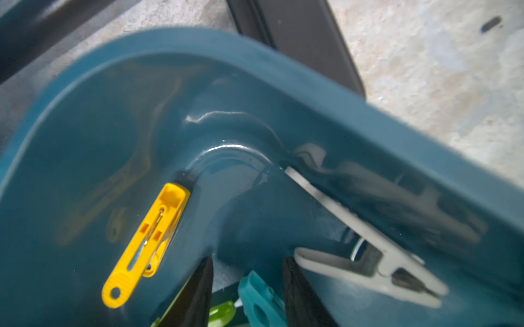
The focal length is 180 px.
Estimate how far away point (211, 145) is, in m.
0.10
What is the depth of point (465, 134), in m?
0.09
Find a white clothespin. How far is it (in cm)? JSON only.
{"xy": [399, 277], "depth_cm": 7.8}
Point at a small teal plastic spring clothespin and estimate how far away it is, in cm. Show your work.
Location: (264, 309)
Opposite edges: (243, 307), (277, 296)
Size in pixels = sqrt((277 - 243)^2 + (307 - 296)^2) = 36 px
Physical size ≈ 1.8 cm
Distance = focal length * physical size / size in pixels = 180 * 1.8 / 36 = 9.0 cm
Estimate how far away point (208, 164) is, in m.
0.10
